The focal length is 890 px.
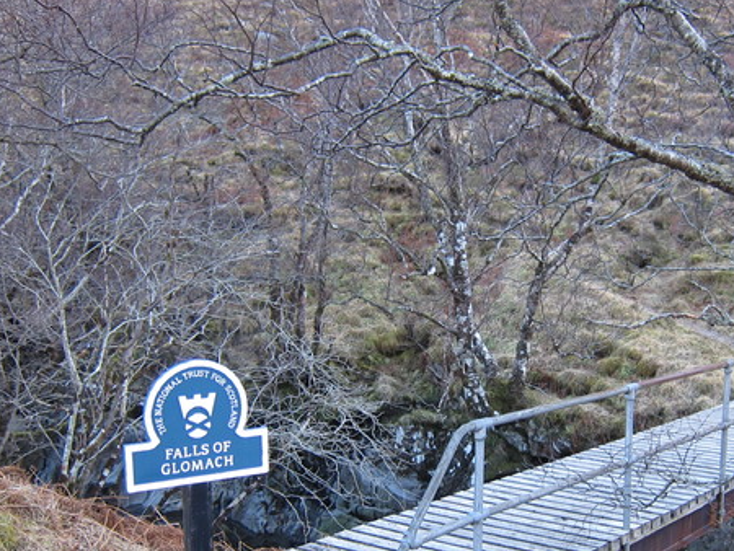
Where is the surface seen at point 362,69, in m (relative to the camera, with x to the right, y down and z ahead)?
(-0.03, -2.75, 12.17)

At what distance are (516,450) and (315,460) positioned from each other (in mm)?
3196

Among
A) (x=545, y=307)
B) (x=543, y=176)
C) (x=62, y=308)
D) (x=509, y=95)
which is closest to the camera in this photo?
(x=509, y=95)

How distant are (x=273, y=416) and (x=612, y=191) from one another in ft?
44.4

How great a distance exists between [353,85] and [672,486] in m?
8.45

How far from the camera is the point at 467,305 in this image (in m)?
13.3

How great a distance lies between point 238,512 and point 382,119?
5.57 metres

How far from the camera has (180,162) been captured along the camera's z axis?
1564 cm

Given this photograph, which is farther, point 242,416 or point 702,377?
point 702,377

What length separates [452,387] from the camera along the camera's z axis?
1495cm

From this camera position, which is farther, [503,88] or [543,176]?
[543,176]

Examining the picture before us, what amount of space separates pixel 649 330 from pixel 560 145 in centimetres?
526

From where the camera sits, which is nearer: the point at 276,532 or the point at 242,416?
the point at 242,416

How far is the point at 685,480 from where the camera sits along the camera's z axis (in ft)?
24.7

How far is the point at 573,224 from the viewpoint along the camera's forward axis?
20.3 metres

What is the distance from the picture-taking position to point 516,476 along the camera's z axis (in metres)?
8.60

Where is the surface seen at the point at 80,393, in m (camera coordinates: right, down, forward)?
(-2.91, 1.23, 9.44)

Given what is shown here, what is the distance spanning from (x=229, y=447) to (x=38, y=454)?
34.0 ft

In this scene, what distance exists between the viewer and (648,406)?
43.7 ft

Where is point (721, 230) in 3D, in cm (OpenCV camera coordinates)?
(873, -113, 2116)

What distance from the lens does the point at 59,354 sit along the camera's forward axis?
1146 centimetres

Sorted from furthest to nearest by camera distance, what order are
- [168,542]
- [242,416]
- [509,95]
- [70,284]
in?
1. [70,284]
2. [168,542]
3. [509,95]
4. [242,416]

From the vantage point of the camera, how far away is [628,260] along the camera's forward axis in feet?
67.6
